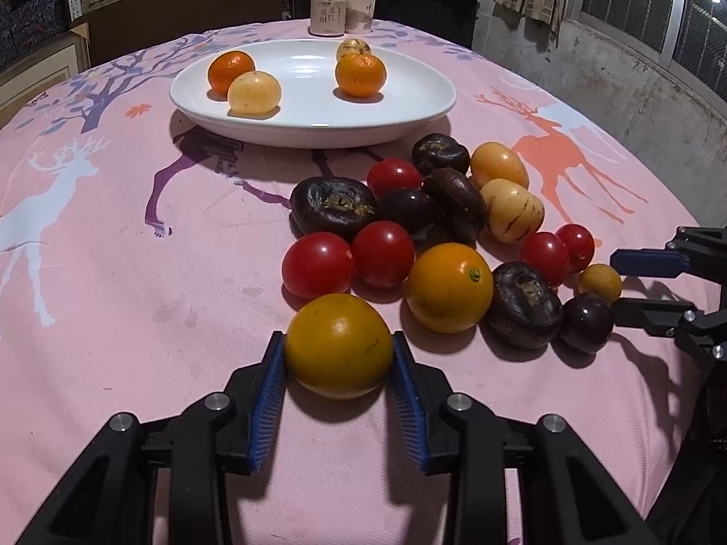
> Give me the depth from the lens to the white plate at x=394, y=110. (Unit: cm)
26.5
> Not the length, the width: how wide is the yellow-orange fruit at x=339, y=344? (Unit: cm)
3.6
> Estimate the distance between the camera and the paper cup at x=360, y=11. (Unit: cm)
48.2
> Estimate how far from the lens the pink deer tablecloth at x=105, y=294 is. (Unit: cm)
13.4
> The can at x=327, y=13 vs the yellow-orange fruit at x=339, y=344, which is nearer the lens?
yellow-orange fruit
